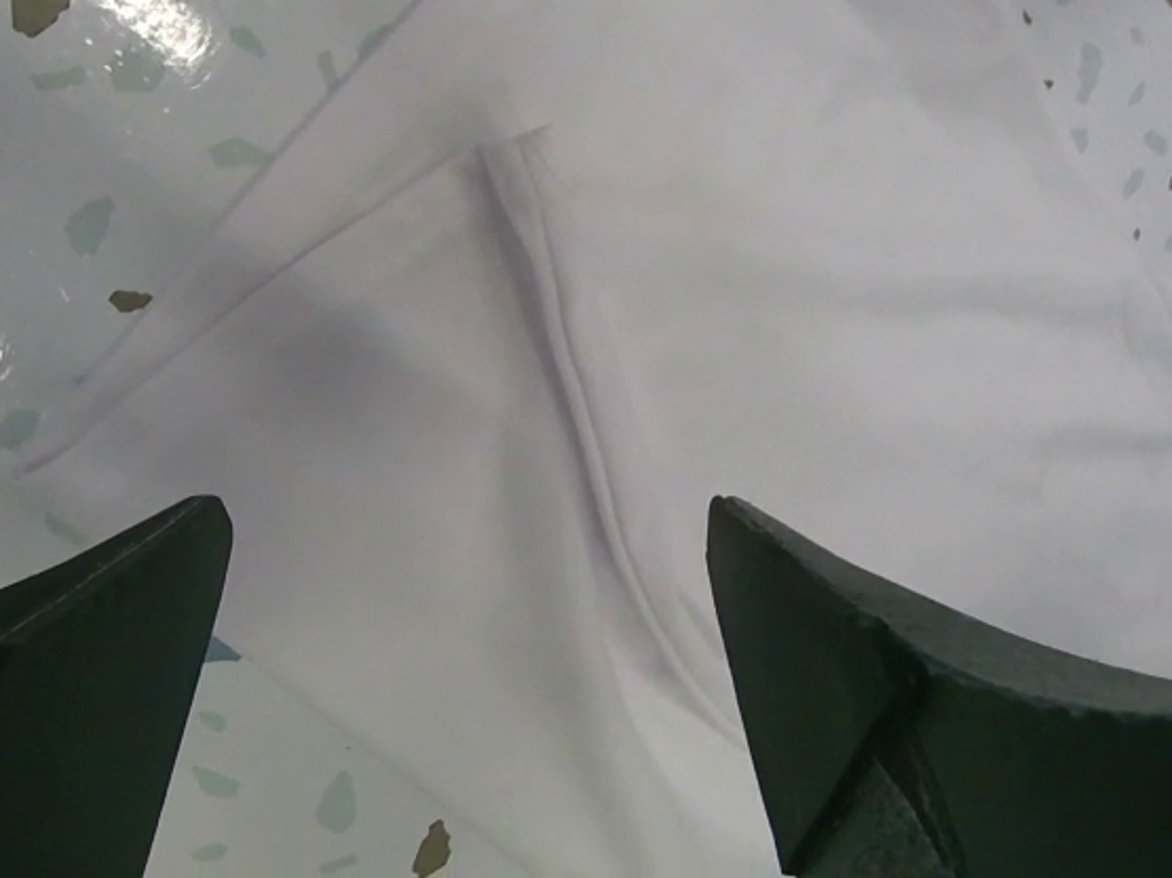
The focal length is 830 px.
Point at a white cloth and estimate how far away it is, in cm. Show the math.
Pixel: (799, 266)
Endpoints: (416, 776), (1029, 64)
Size in pixels = √((1029 − 416)² + (776 − 64)²) = 940 px
Actual size ≈ 29.6 cm
Distance from the camera = focal length × actual size / size in pixels = 830 × 29.6 / 940 = 26.1 cm
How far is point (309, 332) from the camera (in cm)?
20.4
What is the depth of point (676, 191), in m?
0.230
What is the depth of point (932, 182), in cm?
26.2
